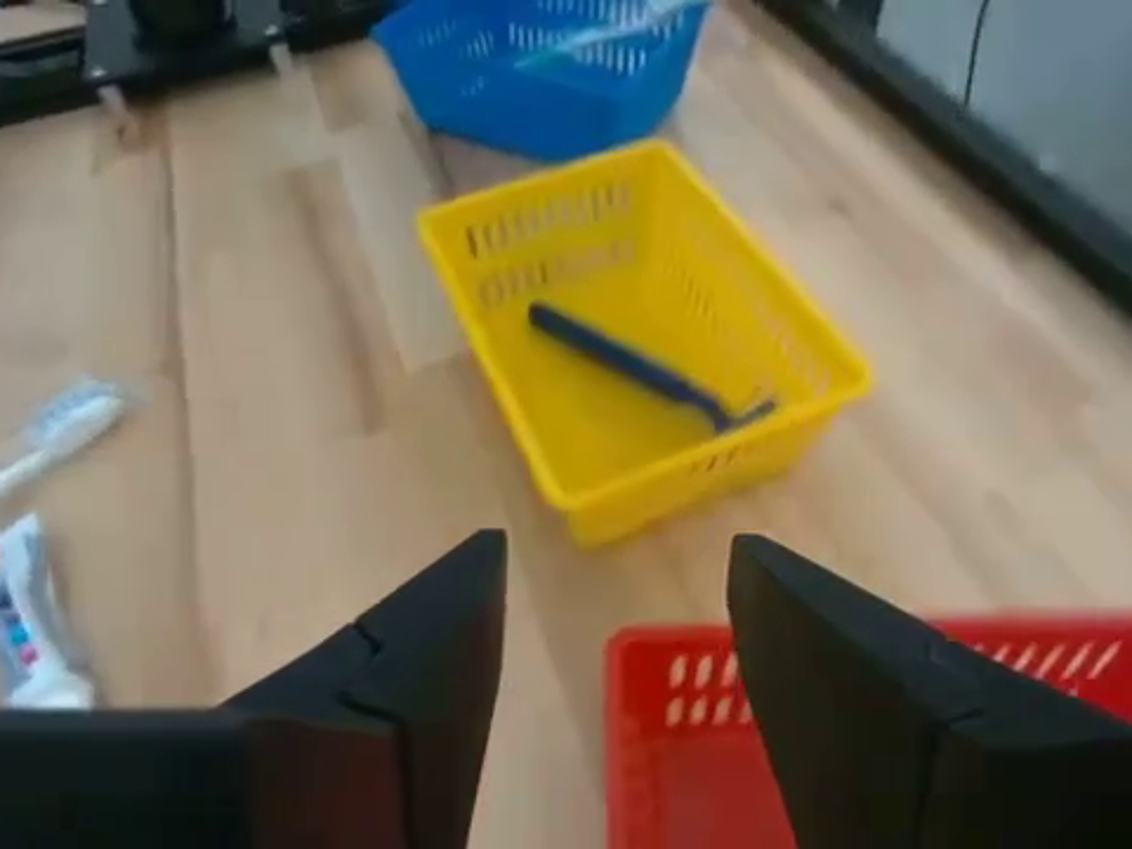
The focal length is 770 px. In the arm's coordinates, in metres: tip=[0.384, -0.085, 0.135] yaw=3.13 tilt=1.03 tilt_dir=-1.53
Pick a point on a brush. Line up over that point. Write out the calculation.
Brush: pixel (74, 420)
Spot straight below the gripper: (641, 760)
Offset right in the picture ~ -0.225 m
Offset up in the picture ~ 0.142 m
Picture right, in the arm's axes = (cos(yaw), sin(yaw)) = (cos(3.13), sin(3.13)) = (-1.000, 0.012)
Picture up, in the arm's axes = (-sin(yaw), cos(yaw)) = (-0.012, -1.000)
Move = offset right * picture right + offset up * picture up = -0.225 * (-1.000, 0.012) + 0.142 * (-0.012, -1.000) = (0.223, -0.145) m
Target = tip + move = (0.384, -0.085) + (0.223, -0.145) = (0.607, -0.230) m
Distance to move = sqrt(0.223**2 + (-0.145)**2) = 0.266 m
Lined up to begin with (within 0.02 m)? 0.266 >= 0.02, so no
